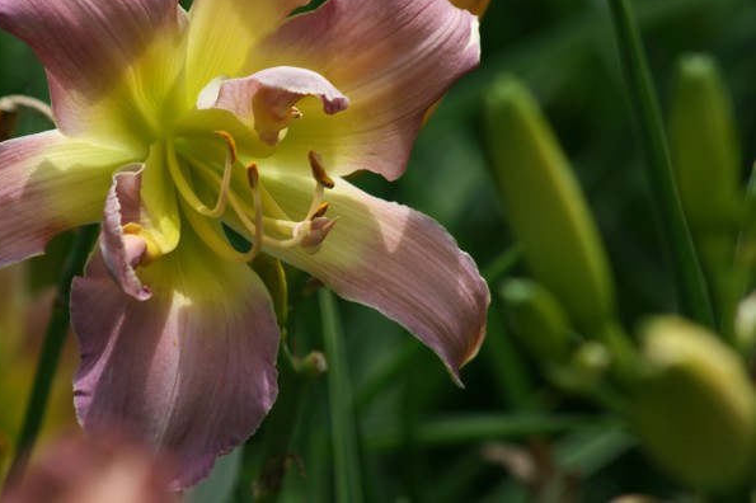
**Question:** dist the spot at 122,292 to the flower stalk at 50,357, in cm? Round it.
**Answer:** Around 5 centimeters, point to point.

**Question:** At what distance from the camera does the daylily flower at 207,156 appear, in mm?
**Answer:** 534 millimeters.

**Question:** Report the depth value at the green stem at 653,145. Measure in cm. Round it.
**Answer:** It's roughly 53 centimeters from the lens.

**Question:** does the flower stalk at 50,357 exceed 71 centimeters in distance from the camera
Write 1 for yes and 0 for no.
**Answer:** 0

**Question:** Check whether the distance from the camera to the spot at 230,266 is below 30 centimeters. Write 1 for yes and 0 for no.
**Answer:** 0

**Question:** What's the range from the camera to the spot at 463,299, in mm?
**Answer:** About 491 millimeters from the camera.

